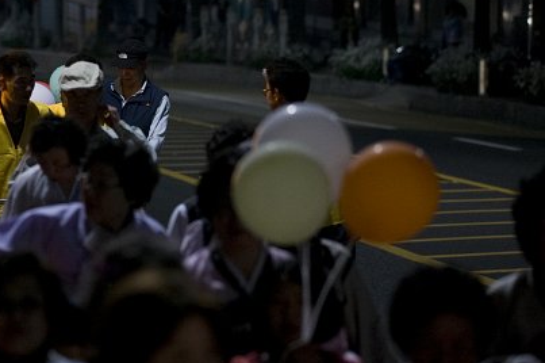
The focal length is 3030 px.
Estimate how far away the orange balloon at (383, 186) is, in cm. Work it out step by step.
Edges: (389, 141), (389, 244)
Actual span ≈ 28.9 cm
Span in pixels = 244 - 141 = 103 px
Depth = focal length · actual span / span in pixels = 3030 · 28.9 / 103 = 850.2 cm
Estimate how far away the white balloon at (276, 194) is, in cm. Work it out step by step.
Edges: (230, 195), (333, 195)
Actual span ≈ 27.7 cm
Span in pixels = 333 - 230 = 103 px
Depth = focal length · actual span / span in pixels = 3030 · 27.7 / 103 = 814.9 cm
